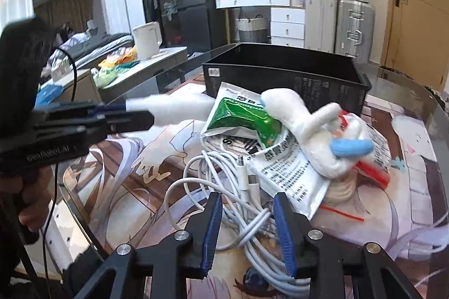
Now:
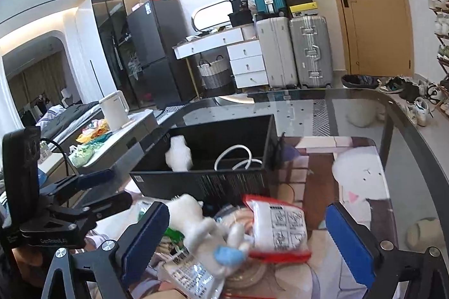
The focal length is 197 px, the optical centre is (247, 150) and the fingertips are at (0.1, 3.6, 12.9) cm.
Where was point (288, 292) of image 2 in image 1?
[372, 216]
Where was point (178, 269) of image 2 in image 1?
[269, 166]
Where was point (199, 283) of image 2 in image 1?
[297, 183]
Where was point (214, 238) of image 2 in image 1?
[328, 131]
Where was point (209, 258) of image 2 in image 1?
[324, 149]
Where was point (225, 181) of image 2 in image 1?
[326, 90]
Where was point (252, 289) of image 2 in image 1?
[341, 206]
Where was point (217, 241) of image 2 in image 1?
[331, 135]
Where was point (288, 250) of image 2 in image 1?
[382, 167]
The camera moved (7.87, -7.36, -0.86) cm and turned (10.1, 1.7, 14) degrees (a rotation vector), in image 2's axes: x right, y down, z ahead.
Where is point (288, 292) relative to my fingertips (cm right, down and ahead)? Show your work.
In image 1: (372, 216)
Lens distortion: too large to triangulate
Depth ≈ 13.8 cm
Right of the camera ≈ 3.6 cm
Down from the camera ≈ 12.6 cm
Offset = (right, down, depth) − fingertips = (3.6, 12.6, 13.8) − (0.1, 3.6, 12.9) = (3.5, 9.0, 0.9) cm
Between the fingers? no
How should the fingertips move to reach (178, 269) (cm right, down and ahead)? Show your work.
In image 1: (269, 166)
Lens distortion: too large to triangulate
Depth ≈ 14.5 cm
Right of the camera ≈ -6.2 cm
Down from the camera ≈ 10.7 cm
Offset = (right, down, depth) − fingertips = (-6.2, 10.7, 14.5) − (0.1, 3.6, 12.9) = (-6.3, 7.1, 1.6) cm
Between the fingers? no
